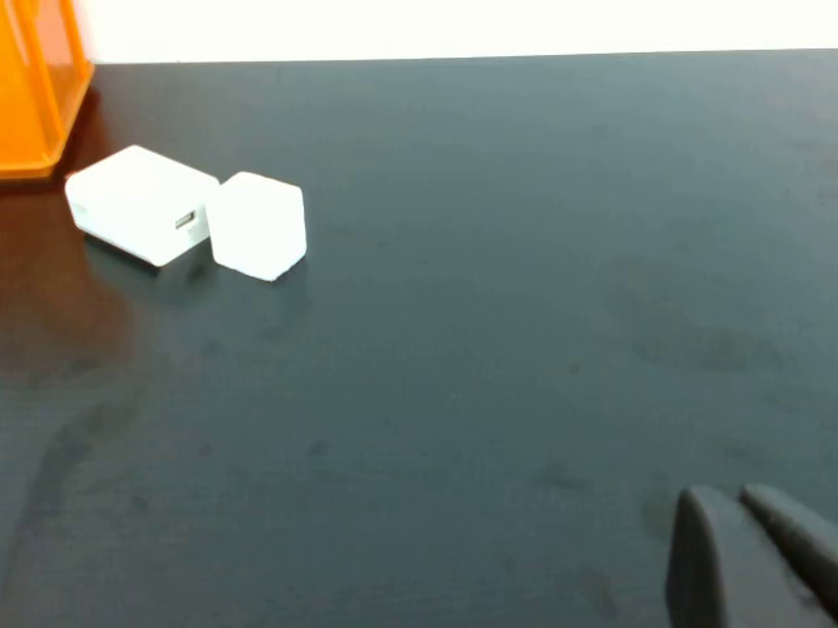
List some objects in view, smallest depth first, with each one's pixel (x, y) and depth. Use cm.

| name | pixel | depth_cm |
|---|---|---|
| white usb power adapter | [145, 204] | 34.5 |
| orange plastic bin | [46, 75] | 39.7 |

